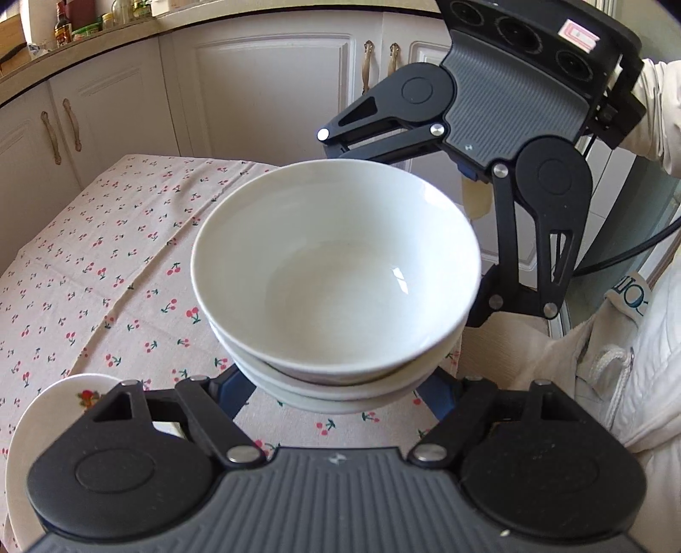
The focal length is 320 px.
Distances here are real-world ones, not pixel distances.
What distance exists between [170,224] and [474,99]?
32.4cm

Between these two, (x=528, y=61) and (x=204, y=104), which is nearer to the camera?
(x=528, y=61)

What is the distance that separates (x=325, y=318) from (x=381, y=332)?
0.084 ft

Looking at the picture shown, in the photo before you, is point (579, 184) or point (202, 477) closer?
point (202, 477)

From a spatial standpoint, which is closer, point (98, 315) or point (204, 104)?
point (98, 315)

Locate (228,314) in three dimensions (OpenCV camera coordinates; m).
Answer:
(-0.041, 0.011, 0.114)

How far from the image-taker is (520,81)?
11.4 centimetres

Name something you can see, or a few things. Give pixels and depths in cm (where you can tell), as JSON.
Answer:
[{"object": "cherry-print tablecloth", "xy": [85, 272], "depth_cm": 27.9}, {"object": "flowered plate", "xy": [64, 399]}]

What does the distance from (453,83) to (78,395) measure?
1.007 feet

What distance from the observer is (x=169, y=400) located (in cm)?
8.3

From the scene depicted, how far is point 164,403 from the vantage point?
0.083m

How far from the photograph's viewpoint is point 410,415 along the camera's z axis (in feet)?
0.653

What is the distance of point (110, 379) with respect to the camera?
0.538 ft

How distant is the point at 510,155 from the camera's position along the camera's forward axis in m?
0.129

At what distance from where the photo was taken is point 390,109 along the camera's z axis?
0.156 metres

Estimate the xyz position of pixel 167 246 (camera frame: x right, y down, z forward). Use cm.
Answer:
(-17.8, -4.2, 29.8)

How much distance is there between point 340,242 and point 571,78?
144 mm

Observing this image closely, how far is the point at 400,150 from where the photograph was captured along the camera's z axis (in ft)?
0.520
